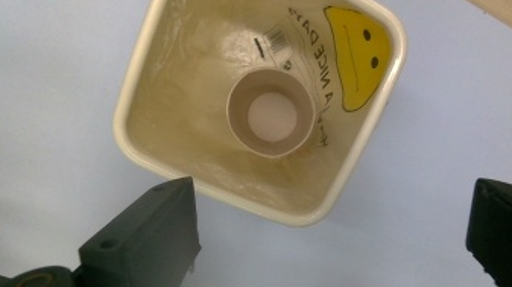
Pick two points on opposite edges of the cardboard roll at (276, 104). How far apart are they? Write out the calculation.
Actual size ≈ 7.9 cm
Edge pixels: (240, 141), (299, 82)
Size in pixels = √((299 - 240)² + (141 - 82)²) = 83 px
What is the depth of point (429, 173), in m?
0.39
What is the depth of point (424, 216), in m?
0.40
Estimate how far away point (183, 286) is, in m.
0.40
